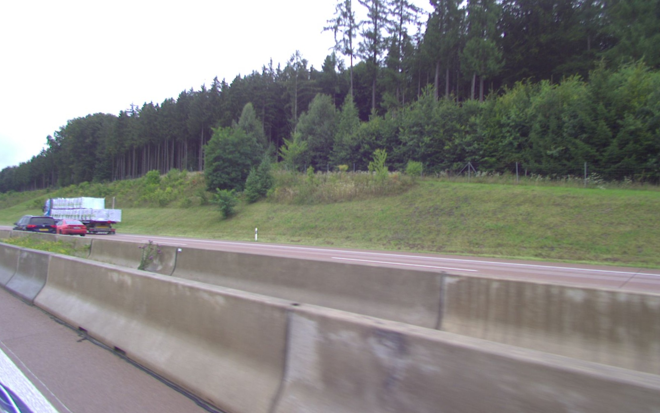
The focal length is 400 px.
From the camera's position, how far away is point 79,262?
10663 mm

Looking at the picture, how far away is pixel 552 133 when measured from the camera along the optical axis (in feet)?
109

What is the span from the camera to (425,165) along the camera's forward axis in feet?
138

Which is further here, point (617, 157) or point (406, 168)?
point (406, 168)

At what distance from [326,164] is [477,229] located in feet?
113

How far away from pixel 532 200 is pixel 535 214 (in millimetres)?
2100

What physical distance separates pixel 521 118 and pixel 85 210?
43637 millimetres

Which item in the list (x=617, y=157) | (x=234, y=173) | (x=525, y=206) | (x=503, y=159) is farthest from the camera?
(x=234, y=173)

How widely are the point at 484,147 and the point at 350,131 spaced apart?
19.5 m

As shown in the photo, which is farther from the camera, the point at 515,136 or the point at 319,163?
the point at 319,163

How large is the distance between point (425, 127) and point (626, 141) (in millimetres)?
17991

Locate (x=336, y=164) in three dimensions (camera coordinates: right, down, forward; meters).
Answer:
(0.95, -5.70, 55.00)

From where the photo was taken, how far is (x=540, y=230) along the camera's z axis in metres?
23.6

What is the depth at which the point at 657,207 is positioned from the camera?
22043mm

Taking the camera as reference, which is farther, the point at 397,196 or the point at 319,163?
the point at 319,163

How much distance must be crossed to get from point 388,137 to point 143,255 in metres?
40.8

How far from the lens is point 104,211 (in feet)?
124

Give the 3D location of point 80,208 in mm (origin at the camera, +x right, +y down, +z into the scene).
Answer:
(-26430, 163, 42102)

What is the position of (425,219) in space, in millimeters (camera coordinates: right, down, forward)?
(7178, 928, 30063)

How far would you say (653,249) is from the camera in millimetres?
19099

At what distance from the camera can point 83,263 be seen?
1082 cm

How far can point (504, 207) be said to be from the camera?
2777 centimetres

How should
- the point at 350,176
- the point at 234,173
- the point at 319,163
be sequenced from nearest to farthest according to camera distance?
the point at 350,176 < the point at 234,173 < the point at 319,163
